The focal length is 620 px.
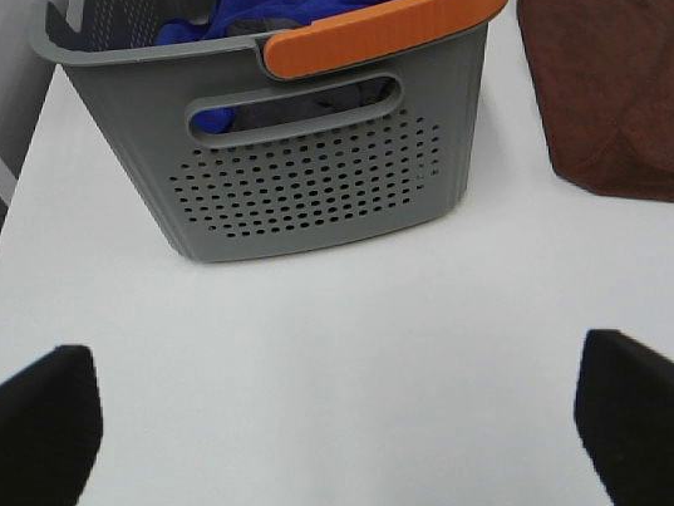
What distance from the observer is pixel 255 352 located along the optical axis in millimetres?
409

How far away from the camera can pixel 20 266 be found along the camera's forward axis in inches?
18.78

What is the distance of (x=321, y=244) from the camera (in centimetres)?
44.0

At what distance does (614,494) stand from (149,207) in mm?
352

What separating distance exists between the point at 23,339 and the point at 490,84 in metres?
0.42

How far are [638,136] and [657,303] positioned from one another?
0.506ft

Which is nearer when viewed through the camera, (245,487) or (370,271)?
(245,487)

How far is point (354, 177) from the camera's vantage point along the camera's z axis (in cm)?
39.1

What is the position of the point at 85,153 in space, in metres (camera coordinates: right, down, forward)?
(-0.223, -0.088, 0.548)

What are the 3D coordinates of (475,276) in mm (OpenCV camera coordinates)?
(94, 16, 425)

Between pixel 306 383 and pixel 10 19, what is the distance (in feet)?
1.60

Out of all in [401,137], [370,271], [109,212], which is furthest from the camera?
[109,212]

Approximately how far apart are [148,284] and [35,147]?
0.21 metres

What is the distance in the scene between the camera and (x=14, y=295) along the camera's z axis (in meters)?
0.46

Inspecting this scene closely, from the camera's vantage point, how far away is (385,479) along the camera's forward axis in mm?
352

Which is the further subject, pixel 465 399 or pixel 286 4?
pixel 286 4

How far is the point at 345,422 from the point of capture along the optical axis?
37.4 cm

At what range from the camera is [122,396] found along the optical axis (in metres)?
0.40

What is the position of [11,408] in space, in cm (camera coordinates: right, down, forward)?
(-4.8, 2.3, 9.3)

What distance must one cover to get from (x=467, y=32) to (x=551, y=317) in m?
0.19

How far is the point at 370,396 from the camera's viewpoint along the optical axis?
0.38 meters

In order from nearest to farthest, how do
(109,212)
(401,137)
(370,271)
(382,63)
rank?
(382,63)
(401,137)
(370,271)
(109,212)

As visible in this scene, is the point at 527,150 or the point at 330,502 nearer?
the point at 330,502
